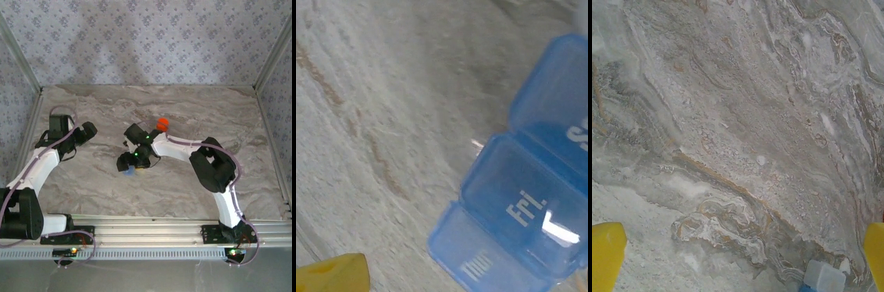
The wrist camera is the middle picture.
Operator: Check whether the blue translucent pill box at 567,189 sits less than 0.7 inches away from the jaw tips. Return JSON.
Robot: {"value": false}
